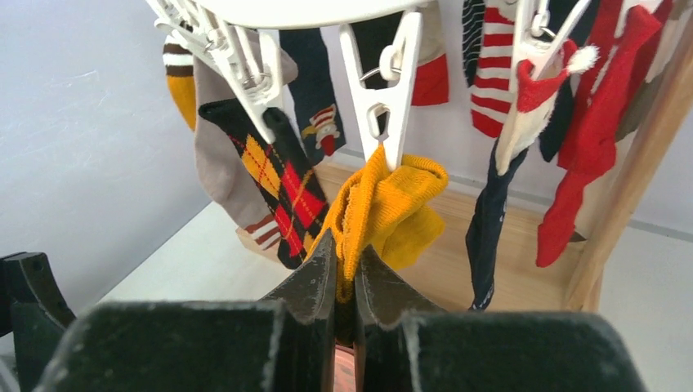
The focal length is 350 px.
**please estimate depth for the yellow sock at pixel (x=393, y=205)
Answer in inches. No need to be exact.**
4 in.

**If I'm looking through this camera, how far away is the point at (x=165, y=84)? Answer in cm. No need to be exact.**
71 cm.

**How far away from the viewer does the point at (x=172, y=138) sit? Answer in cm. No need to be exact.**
76 cm.

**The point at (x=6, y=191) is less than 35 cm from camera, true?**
No.

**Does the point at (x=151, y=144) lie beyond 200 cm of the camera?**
No.

